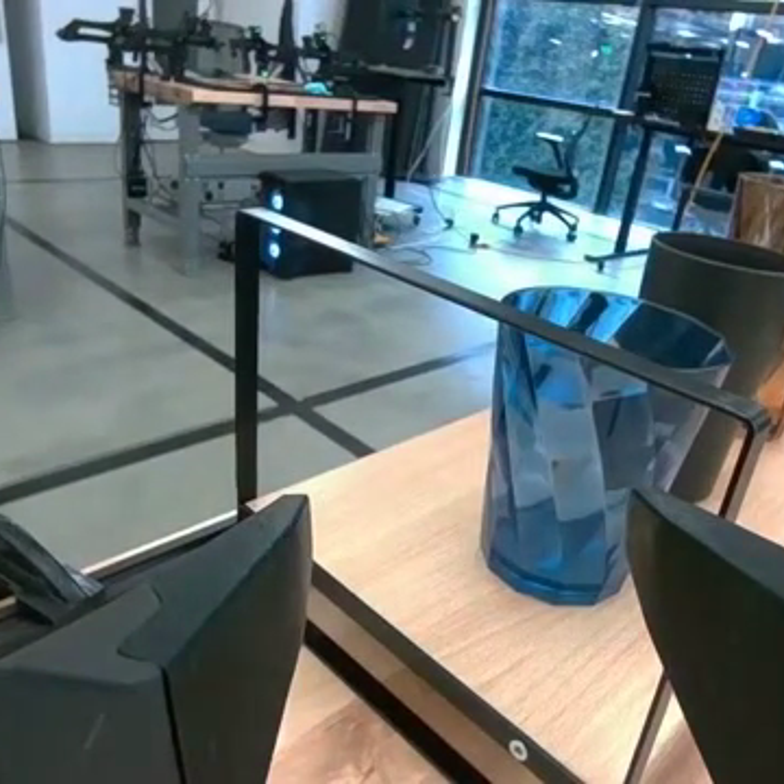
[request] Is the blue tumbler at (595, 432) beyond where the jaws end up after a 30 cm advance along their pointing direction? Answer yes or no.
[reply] No.
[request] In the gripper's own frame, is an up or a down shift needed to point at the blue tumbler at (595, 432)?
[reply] Down.
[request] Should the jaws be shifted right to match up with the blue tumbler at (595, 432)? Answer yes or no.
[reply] Yes.
